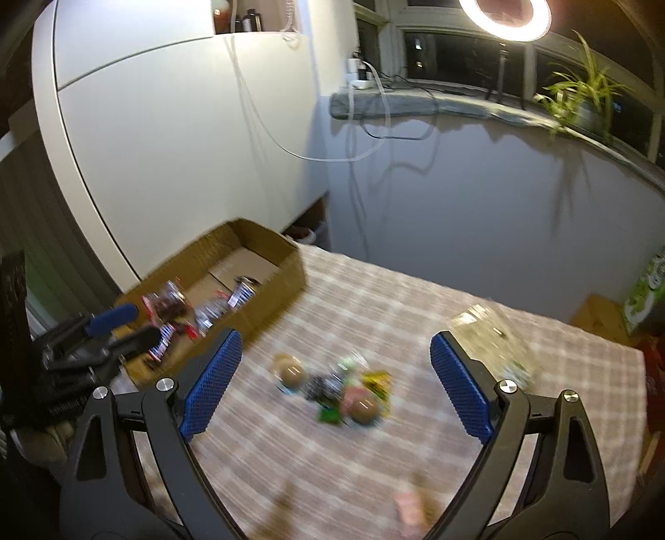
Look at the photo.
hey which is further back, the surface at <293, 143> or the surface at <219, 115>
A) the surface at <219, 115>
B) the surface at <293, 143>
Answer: B) the surface at <293, 143>
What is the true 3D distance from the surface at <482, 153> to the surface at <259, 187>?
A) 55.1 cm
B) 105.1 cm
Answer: A) 55.1 cm
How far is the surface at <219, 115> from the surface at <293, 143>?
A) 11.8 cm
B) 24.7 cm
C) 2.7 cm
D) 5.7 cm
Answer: B) 24.7 cm
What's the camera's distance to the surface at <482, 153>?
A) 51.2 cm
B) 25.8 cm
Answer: A) 51.2 cm
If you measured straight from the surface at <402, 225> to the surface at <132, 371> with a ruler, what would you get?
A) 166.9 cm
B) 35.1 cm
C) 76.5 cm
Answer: C) 76.5 cm
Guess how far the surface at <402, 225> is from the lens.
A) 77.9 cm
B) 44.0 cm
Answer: A) 77.9 cm
